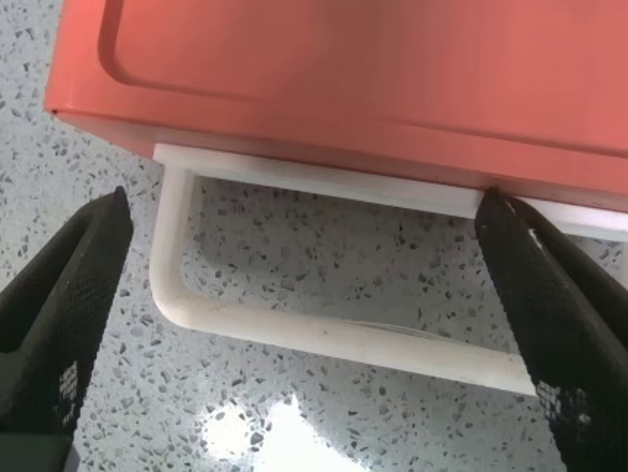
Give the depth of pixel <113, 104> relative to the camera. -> I'd say 10.9 centimetres.
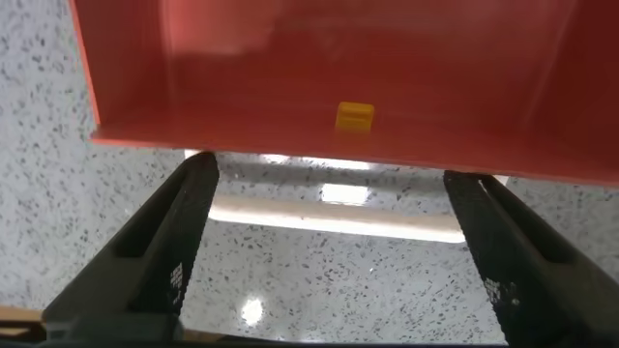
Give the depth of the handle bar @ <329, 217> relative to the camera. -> I'd say 17.2 centimetres.
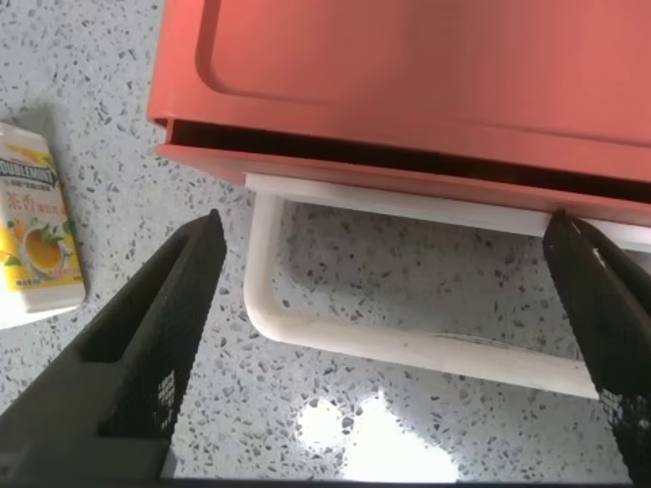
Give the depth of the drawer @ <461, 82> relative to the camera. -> I'd say 10.6 centimetres.
